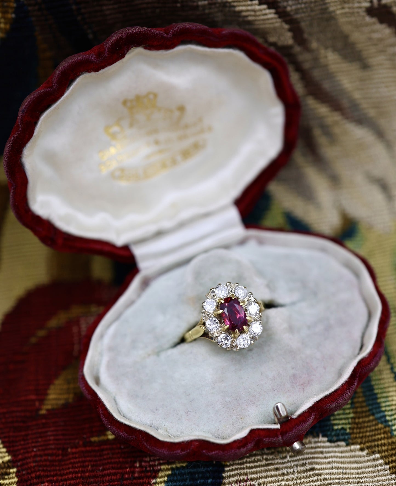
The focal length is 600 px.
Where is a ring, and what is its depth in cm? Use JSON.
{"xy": [228, 318], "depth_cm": 11.4}
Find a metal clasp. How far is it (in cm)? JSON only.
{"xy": [281, 420], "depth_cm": 10.5}
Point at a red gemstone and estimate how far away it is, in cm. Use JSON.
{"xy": [233, 314], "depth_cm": 11.4}
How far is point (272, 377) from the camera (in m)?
0.11
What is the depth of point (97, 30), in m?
0.13
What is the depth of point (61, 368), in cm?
13.5
